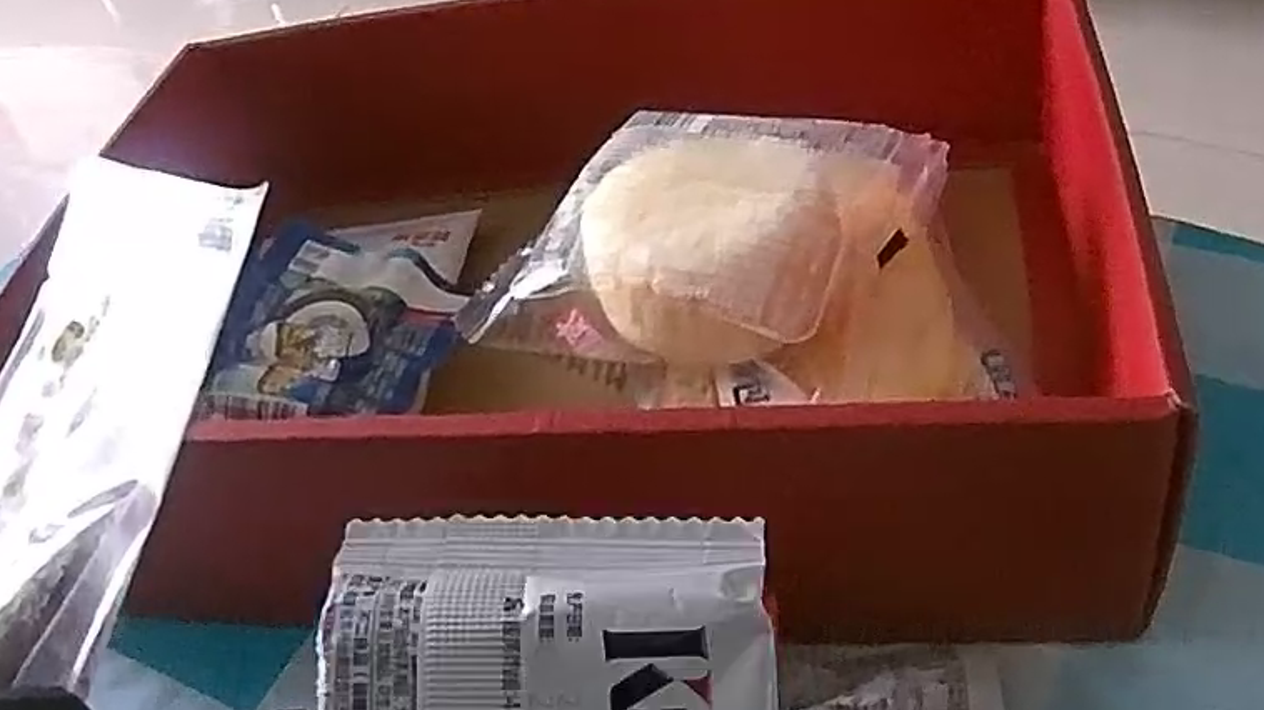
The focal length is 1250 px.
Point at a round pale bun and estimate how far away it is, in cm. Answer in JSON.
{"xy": [707, 240], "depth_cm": 26.8}
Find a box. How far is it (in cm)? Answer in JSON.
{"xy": [1023, 519], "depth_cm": 21.6}
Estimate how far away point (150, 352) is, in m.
0.168
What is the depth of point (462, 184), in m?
0.405
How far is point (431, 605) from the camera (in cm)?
14.1
